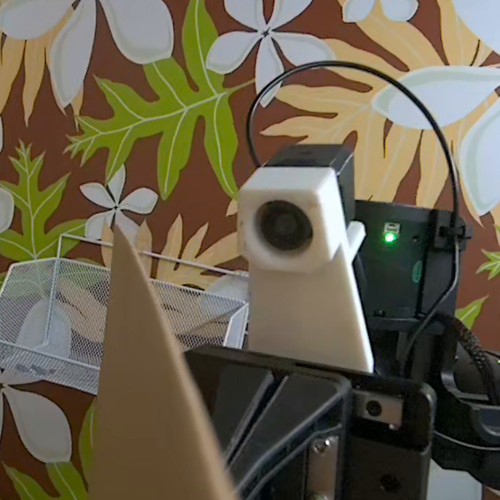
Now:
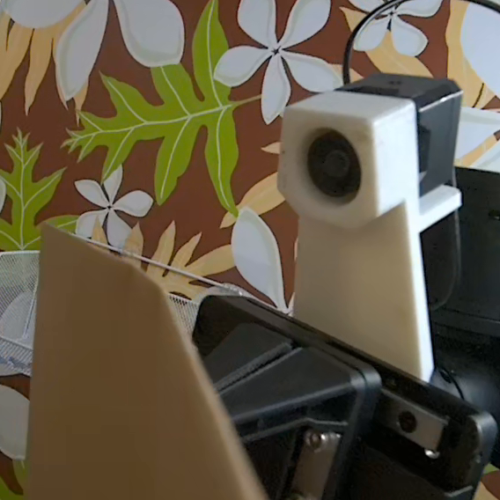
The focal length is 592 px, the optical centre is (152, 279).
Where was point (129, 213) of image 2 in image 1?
[136, 211]
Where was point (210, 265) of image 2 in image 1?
[219, 254]
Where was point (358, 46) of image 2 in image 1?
[348, 17]
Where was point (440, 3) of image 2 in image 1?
out of view
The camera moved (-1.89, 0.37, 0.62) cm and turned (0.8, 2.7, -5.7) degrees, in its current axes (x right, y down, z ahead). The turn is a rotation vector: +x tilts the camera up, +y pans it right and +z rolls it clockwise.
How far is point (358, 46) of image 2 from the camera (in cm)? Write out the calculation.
Match in image 1: (348, 17)
Lens distortion: small, but non-square pixels can throw off triangulation
Depth ≈ 65.3 cm
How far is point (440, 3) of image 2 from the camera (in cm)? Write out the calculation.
Match in image 1: out of view, so can't triangulate
Depth ≈ 63.2 cm
